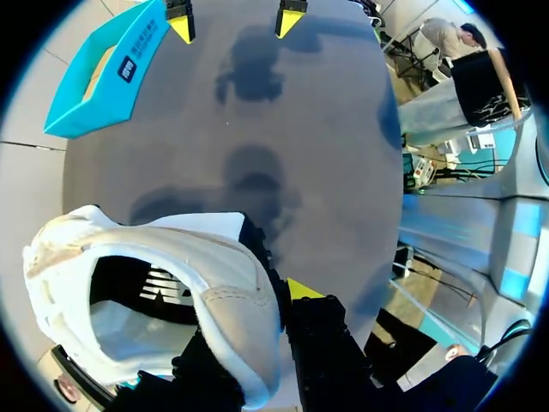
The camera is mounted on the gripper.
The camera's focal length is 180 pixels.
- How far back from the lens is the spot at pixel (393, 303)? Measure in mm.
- 1282 millimetres
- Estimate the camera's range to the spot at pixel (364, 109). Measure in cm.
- 32.5 centimetres
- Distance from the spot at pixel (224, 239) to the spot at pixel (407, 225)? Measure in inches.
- 30.2 inches
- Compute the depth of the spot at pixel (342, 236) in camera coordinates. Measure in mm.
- 345 millimetres
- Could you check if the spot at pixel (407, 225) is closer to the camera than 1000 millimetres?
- Yes
